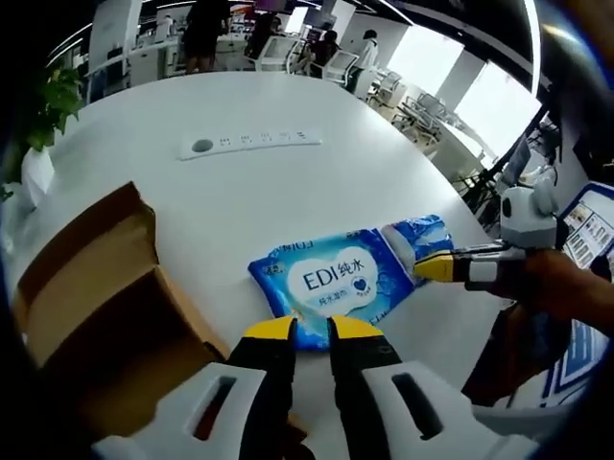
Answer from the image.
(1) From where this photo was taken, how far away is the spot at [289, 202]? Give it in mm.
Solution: Roughly 299 mm from the viewpoint.
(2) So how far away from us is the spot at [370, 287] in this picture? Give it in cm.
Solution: It's roughly 22.1 cm from the lens.
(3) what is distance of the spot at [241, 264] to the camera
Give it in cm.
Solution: Depth: 22.3 cm.
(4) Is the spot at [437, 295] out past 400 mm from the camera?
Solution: No
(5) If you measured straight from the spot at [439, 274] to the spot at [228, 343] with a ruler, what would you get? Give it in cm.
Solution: Estimated: 23.5 cm.
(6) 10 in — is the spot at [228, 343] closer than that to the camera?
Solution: Yes
